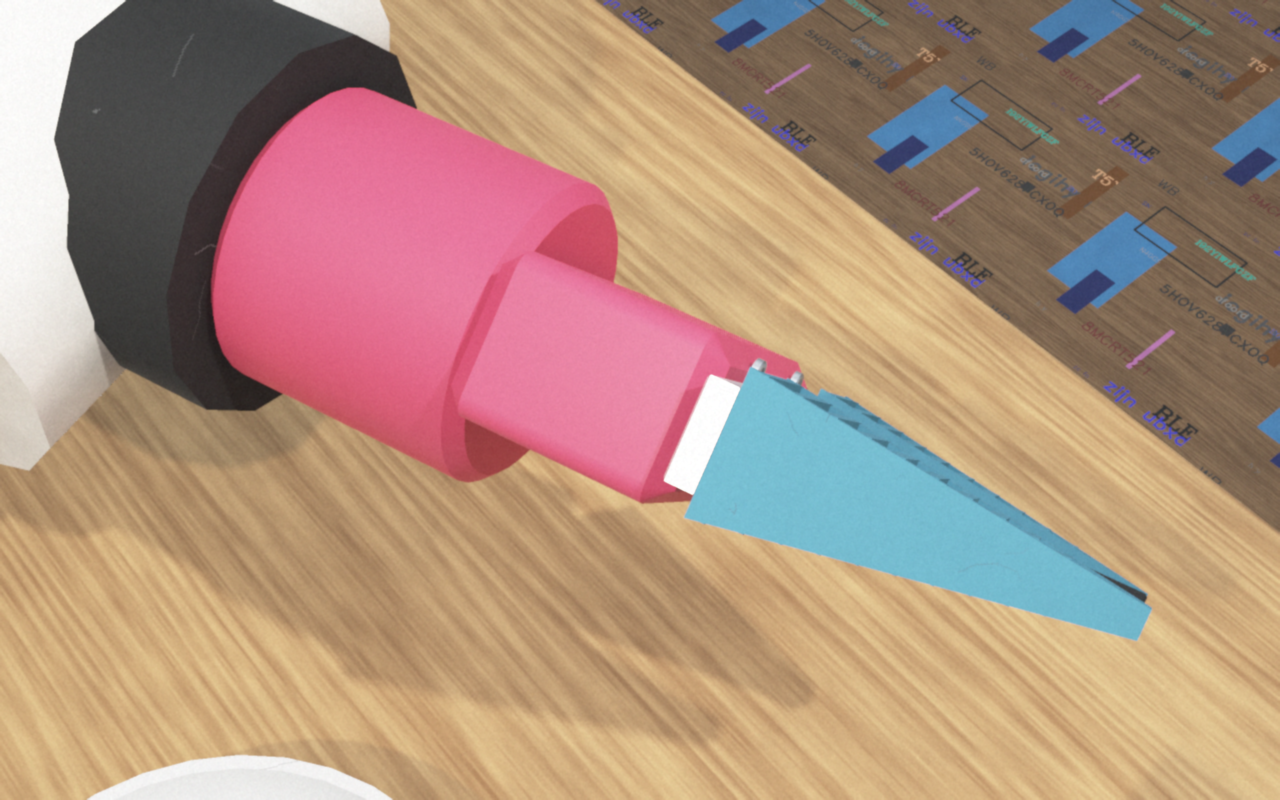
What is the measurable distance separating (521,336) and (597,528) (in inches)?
6.59

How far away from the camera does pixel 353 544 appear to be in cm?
42.4

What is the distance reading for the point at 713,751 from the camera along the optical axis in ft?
1.264

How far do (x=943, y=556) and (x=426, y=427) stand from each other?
94mm

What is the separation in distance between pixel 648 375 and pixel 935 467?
0.222 feet

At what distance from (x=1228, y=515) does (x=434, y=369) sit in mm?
239

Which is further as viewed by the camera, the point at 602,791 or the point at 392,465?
the point at 392,465

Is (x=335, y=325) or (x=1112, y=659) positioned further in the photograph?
(x=1112, y=659)

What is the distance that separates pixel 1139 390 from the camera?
5.175 feet

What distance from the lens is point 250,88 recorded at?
0.285 m

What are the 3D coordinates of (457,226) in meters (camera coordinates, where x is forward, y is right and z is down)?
(0.279, -0.032, -0.030)

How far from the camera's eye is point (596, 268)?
0.311 meters

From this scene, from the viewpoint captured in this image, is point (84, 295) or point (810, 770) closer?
point (84, 295)

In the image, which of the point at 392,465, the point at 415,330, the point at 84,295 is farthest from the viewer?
the point at 392,465

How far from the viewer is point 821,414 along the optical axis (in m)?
0.245

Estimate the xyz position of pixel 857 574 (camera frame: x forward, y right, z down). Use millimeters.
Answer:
(413, 56, 45)

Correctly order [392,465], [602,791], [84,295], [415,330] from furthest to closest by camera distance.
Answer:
[392,465], [602,791], [84,295], [415,330]

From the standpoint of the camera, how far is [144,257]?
0.936ft

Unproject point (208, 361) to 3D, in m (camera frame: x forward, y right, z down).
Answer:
(0.307, -0.083, -0.007)

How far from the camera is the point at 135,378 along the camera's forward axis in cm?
46.1

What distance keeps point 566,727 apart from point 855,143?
1475mm

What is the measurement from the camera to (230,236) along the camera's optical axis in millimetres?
288

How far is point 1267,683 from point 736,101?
1512 millimetres
